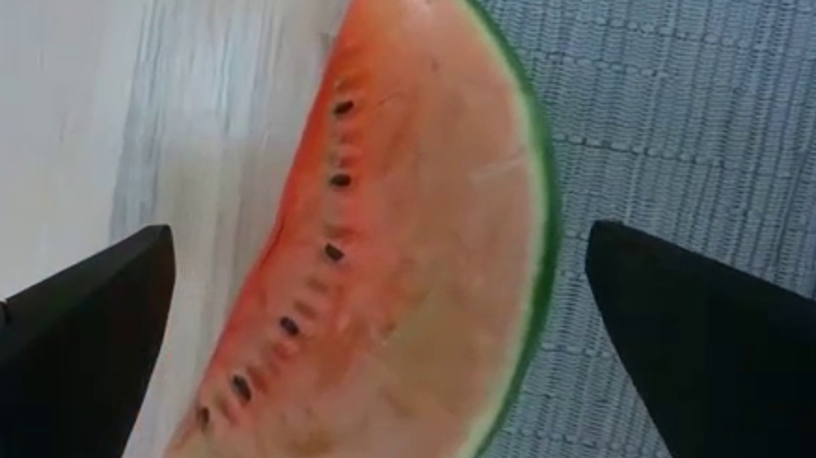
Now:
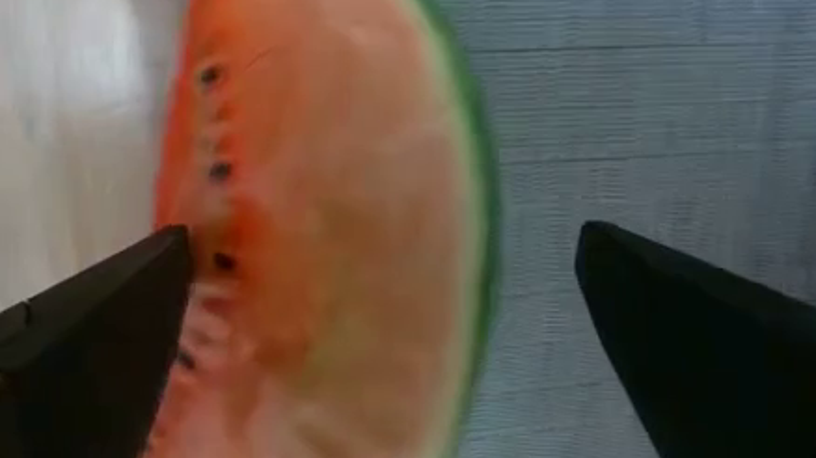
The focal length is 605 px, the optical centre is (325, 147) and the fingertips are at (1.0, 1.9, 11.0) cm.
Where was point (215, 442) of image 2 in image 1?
[307, 397]
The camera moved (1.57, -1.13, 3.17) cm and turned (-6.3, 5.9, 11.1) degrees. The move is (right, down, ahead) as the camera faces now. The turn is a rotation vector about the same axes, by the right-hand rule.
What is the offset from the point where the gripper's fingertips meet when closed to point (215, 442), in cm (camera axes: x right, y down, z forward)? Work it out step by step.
Same point in image 1: (307, 397)
Lens distortion: small
Corrected for the turn = (307, 397) rotated by (6.3, -5.9, -11.1) degrees = (287, 328)
Parallax in y = 328 - 442 = -114 px
Pixels from centre = 328 - 147 = 181 px
Depth = (focal length * move down - pixels from centre * move ahead) / parallax = (605 * (-1.13) - 181 * 3.17) / (-114) = (-683.65 - 573.77) / (-114) = -1257.42 / (-114) = 11.0 cm
Right of the camera = (x - centre x) * depth / focal length = (215 - 325) * 11.0 / 605 = -2.0 cm
Down from the camera = (y - centre y) * depth / focal length = (442 - 147) * 11.0 / 605 = 5.4 cm
Offset = (right, down, depth) - fingertips = (-2.0, 5.4, 11.0) - (1.0, 1.9, 11.0) = (-3.0, 3.5, 0.0) cm
Between the fingers? no
